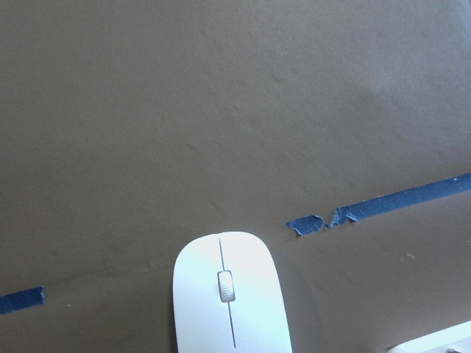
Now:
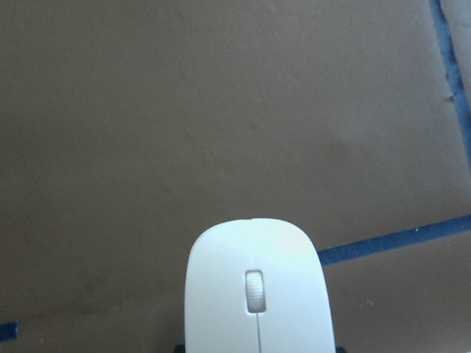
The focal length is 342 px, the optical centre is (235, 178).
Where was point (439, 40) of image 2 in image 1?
out of view
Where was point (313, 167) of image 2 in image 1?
[343, 118]
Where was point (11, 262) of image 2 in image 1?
[36, 225]
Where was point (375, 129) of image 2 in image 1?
[405, 78]
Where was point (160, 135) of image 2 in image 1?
[183, 92]
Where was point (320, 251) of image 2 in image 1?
[354, 205]
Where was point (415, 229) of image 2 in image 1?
[454, 179]
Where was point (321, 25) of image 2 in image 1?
out of view
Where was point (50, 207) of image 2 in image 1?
[74, 167]
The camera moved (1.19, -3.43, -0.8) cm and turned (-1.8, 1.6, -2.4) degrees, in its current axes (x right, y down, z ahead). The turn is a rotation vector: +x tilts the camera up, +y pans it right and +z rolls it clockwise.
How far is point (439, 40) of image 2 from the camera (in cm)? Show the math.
In image 1: out of view, so can't triangulate
Depth by eye ≈ 23.8 cm
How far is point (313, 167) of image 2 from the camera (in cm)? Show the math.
In image 1: (343, 118)
Lens distortion: small
Without the rotation = (343, 118) rotated by (1.8, -1.6, 2.4) degrees = (336, 112)
Shift in y = 112 - 167 = -55 px
Pixels from centre = 112 - 178 = -66 px
Depth = (focal length · move down - pixels from centre · move ahead) / shift = (342 · (-3.43) - (-66) · (-0.8)) / (-55) = (-1173.06 - 52.8) / (-55) = -1225.86 / (-55) = 22.3 cm
